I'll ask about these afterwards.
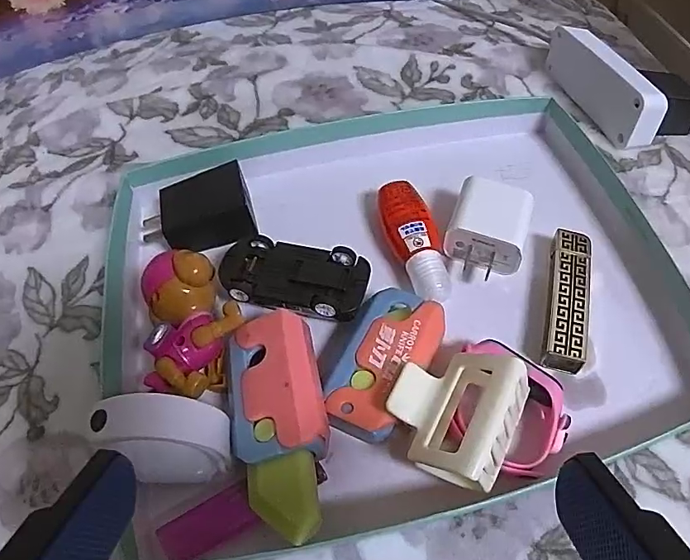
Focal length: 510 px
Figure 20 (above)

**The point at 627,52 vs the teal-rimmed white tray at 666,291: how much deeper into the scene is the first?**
176 millimetres

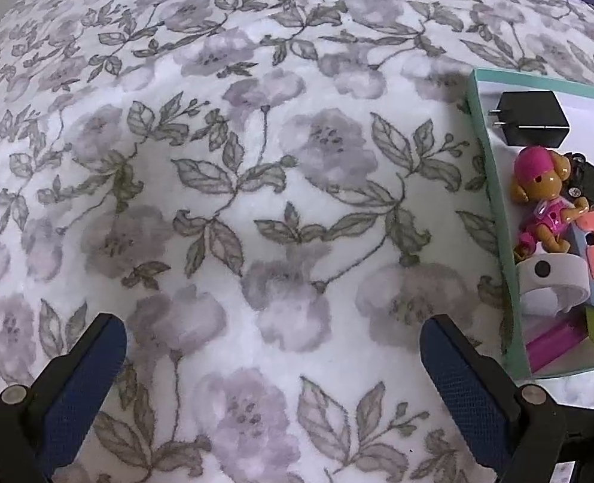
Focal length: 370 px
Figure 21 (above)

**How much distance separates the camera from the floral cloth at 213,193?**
258 millimetres

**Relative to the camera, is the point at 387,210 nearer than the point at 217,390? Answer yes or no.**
no

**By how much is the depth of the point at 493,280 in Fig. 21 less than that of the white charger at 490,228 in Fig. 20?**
35 millimetres

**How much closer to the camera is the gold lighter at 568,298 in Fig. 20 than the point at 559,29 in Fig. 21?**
61 millimetres

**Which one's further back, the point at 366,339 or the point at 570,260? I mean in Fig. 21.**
the point at 366,339

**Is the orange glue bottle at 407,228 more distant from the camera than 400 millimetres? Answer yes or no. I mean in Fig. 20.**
no

